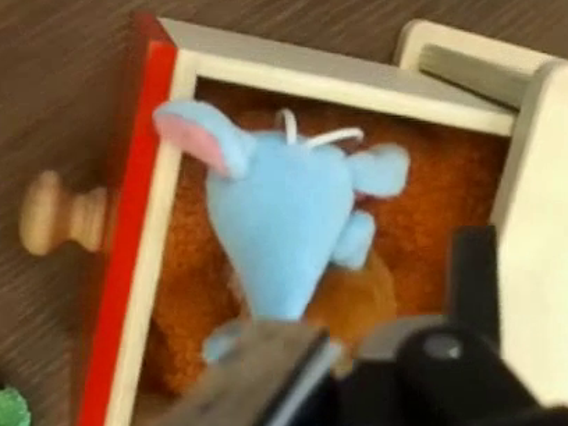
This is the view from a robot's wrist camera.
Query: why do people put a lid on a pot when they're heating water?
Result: the lid traps heat and steam, so the water boils faster.
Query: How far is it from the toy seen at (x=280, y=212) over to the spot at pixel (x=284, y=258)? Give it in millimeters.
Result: 11
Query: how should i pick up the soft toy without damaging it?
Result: grip it gently around the middle of its body and lift it straight up, rather than tugging on the ear or the white string.
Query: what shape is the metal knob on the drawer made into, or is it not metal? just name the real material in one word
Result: wood
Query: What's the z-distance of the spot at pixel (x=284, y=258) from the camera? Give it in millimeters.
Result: 246
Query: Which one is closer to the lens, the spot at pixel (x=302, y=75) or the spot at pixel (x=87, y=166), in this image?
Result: spot at pixel (x=302, y=75)
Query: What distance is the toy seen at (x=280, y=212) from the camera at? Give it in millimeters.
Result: 246
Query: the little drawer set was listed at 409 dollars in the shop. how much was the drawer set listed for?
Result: it was listed at 409 dollars.
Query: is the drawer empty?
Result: no, there's stuff in it
